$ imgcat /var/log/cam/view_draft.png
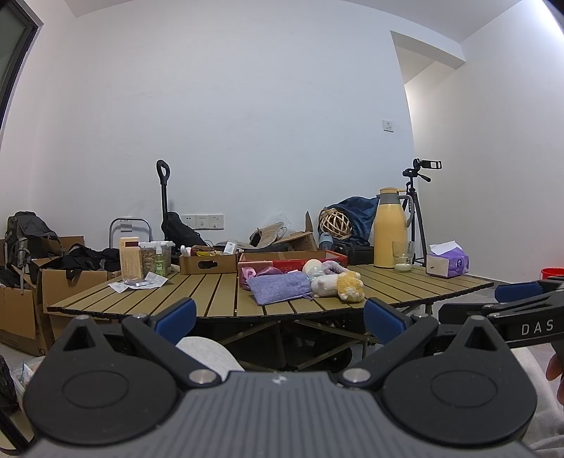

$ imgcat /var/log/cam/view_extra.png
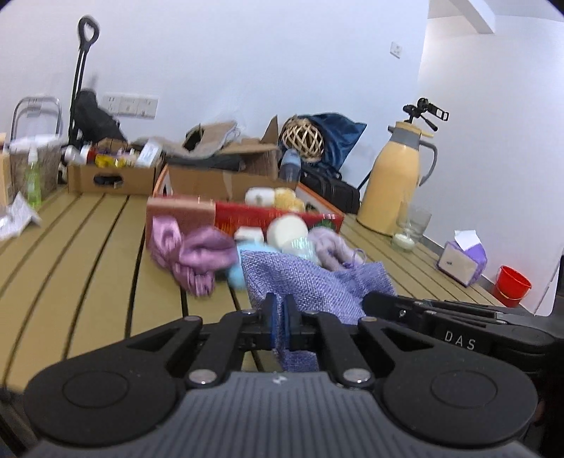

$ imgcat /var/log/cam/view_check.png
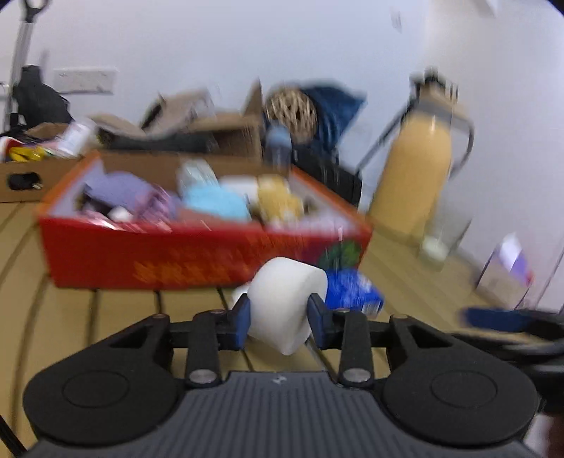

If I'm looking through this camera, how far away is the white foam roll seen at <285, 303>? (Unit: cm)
14.4
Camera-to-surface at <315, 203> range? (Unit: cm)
38.1
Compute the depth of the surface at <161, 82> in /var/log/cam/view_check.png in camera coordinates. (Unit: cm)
74.3
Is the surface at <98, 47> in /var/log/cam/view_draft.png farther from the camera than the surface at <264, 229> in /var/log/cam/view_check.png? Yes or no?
Yes
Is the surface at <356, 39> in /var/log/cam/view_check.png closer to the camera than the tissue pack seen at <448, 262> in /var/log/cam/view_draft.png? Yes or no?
No
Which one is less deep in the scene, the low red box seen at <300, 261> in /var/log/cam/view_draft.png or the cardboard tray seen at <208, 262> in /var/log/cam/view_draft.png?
low red box
